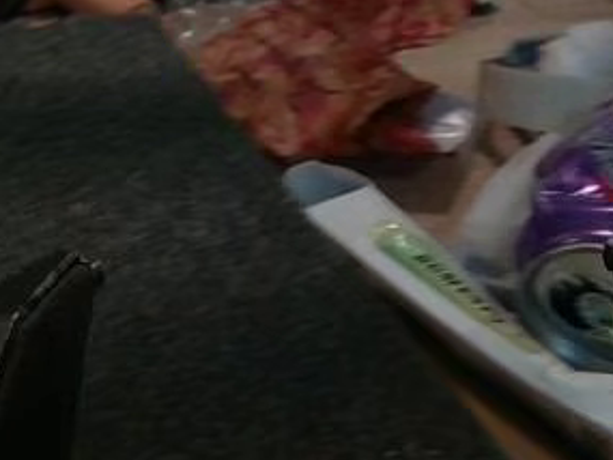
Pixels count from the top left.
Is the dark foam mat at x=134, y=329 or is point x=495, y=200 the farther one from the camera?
point x=495, y=200
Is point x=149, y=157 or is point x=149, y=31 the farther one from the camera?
point x=149, y=31
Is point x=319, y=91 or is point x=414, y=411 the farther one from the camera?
point x=319, y=91
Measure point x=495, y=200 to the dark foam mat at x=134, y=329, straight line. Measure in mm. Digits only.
153
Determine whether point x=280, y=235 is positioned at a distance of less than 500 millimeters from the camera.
yep
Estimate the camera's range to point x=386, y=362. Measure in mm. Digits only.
227
